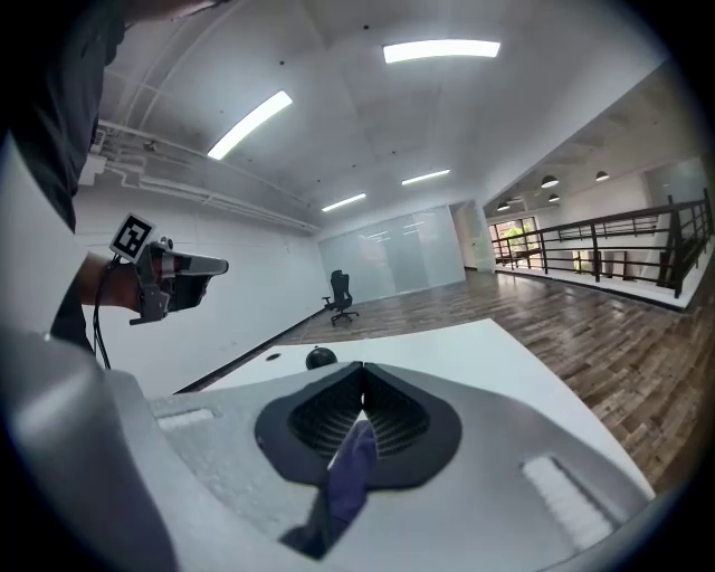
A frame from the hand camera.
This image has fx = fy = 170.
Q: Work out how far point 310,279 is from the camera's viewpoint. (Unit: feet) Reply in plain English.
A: 15.0 ft, roughly.
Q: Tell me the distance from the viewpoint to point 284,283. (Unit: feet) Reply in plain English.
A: Maybe 12.0 ft.
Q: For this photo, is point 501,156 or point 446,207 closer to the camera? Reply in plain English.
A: Point 501,156 is nearer the lens.
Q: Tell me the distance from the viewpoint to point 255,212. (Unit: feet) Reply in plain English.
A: 9.0 ft or so.
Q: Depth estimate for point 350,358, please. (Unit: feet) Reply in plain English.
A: The depth is 1.5 ft.
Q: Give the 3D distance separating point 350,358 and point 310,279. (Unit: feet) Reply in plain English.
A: My estimate is 14.4 ft.
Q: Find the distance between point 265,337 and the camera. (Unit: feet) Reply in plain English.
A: Roughly 9.4 ft.
